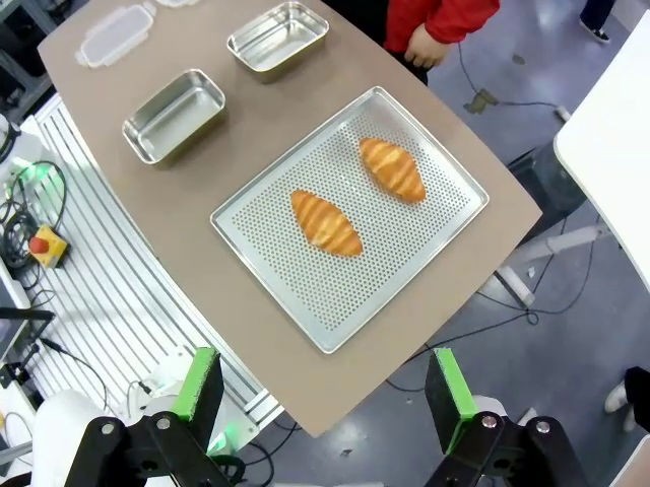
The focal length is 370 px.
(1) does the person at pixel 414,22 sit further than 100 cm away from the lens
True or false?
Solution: False
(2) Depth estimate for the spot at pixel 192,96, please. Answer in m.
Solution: About 0.642 m
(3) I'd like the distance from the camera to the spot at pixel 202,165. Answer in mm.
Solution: About 632 mm
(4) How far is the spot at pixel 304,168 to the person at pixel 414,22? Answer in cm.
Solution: About 42.8 cm
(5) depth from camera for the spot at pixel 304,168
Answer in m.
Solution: About 0.637 m
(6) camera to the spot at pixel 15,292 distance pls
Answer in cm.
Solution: About 64.6 cm
